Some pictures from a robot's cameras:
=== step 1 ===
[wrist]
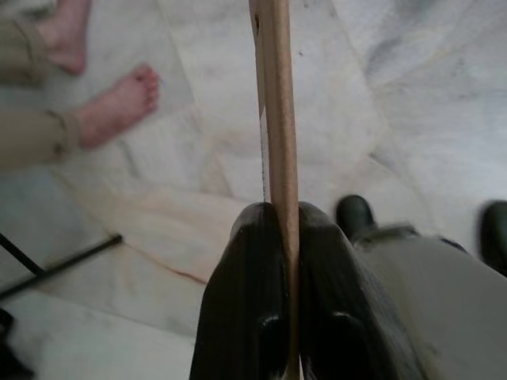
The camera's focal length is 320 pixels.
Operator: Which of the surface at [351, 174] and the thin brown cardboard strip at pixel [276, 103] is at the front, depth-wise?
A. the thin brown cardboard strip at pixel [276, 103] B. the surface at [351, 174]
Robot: A.
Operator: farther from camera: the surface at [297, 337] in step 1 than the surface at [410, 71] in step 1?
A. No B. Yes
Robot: A.
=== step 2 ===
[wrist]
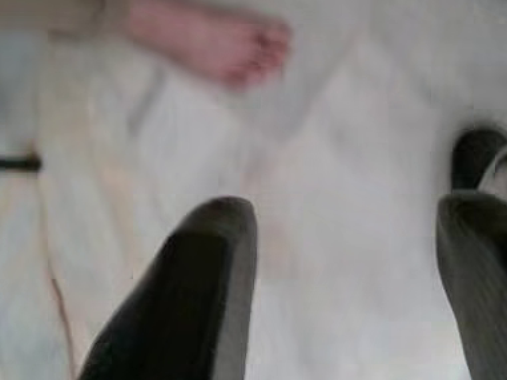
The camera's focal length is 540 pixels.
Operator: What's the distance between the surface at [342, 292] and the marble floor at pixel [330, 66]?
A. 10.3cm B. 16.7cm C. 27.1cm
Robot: C.
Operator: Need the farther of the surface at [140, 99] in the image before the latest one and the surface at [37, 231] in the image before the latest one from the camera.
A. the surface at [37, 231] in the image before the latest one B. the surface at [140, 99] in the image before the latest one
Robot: A.
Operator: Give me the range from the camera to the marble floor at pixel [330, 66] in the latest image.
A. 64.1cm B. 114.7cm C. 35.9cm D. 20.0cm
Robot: A.
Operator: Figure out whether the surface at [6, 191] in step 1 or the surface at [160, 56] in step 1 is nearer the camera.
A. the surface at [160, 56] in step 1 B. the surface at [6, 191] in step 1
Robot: A.
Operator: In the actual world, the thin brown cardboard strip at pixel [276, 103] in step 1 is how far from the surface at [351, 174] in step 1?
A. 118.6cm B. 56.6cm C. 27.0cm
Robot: B.
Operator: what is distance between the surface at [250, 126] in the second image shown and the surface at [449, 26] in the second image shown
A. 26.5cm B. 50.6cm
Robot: A.
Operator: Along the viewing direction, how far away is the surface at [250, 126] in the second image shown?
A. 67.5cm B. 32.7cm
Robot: A.
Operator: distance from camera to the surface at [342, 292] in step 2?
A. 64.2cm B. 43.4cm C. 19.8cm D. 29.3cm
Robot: A.
